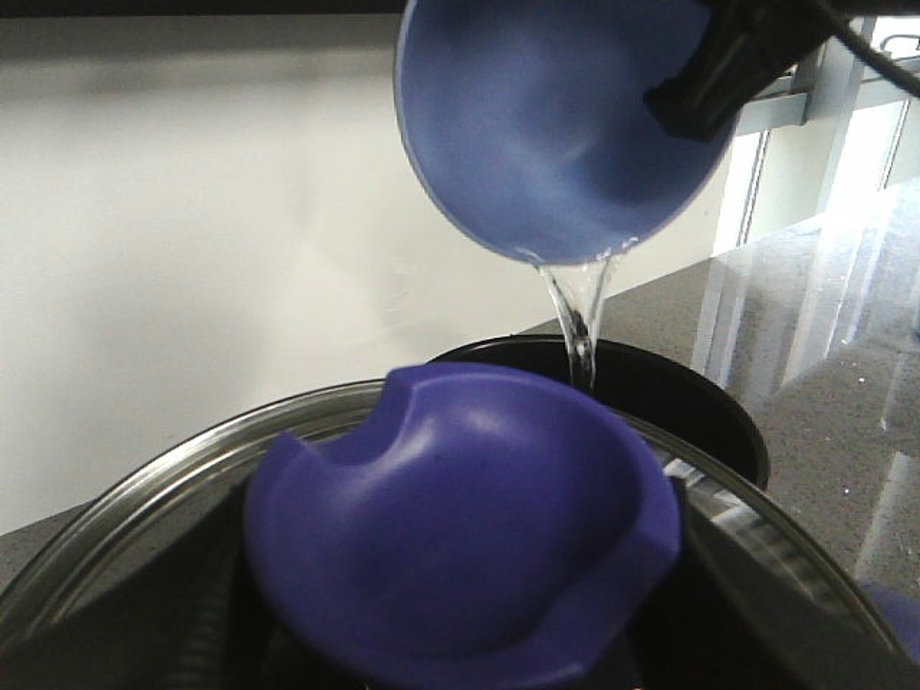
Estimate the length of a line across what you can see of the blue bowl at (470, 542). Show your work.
True size ≈ 5.7 cm
Edges: (246, 526), (679, 526)
Size in pixels = 679 - 246 = 433 px
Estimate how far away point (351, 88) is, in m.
0.475
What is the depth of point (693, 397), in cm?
35.2
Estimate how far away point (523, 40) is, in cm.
29.8
